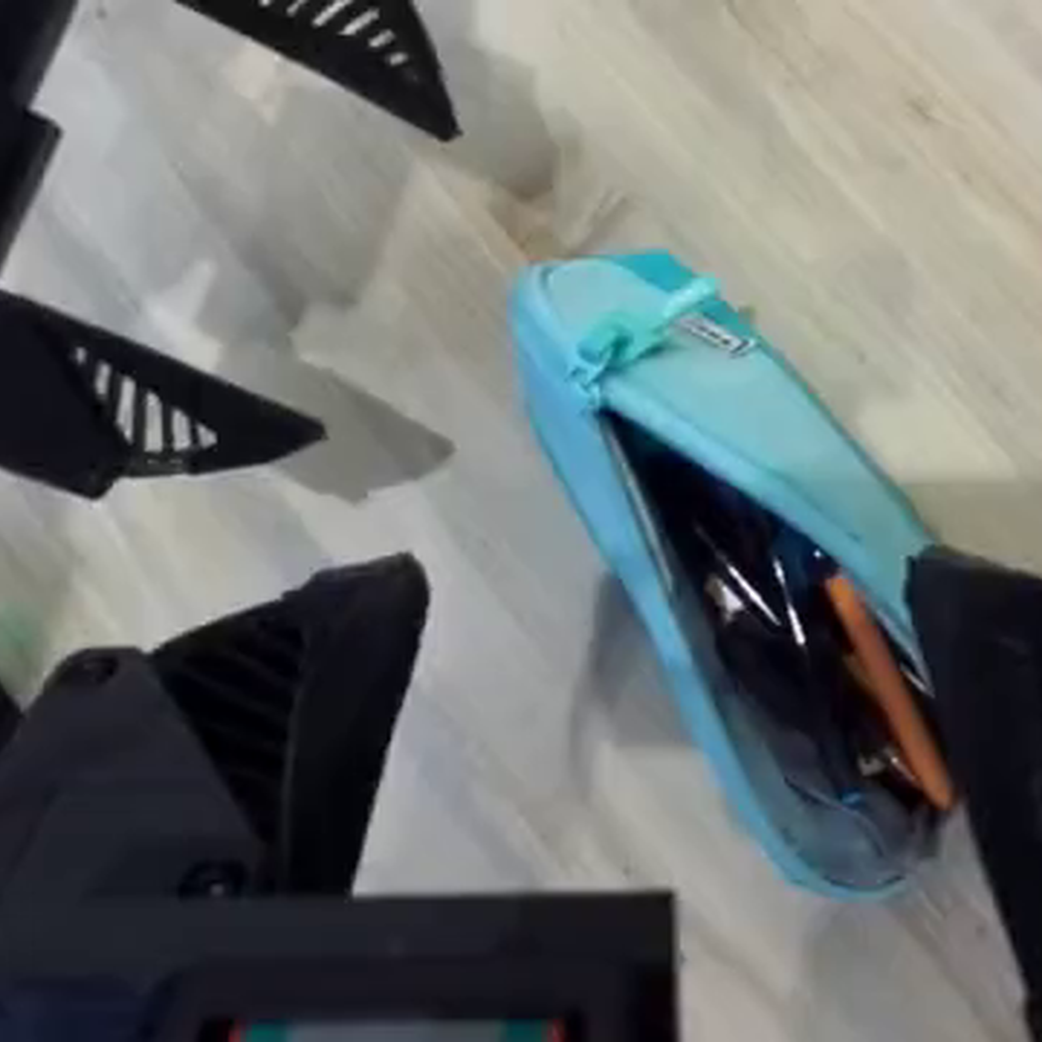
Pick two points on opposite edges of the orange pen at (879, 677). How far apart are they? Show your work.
Actual size ≈ 8.2 cm
Edge pixels: (828, 579), (947, 808)
Apparent size = sqrt((947 - 828)^2 + (808 - 579)^2) = 258 px
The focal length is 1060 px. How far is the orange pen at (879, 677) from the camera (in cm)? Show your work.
Depth = focal length * actual size / apparent size = 1060 * 8.2 / 258 = 33.7 cm
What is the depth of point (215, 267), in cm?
43.2
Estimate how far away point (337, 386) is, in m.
0.423
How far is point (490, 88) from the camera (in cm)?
41.1
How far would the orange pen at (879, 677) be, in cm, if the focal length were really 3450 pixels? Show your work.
Depth = focal length * actual size / apparent size = 3450 * 8.2 / 258 = 109.7 cm
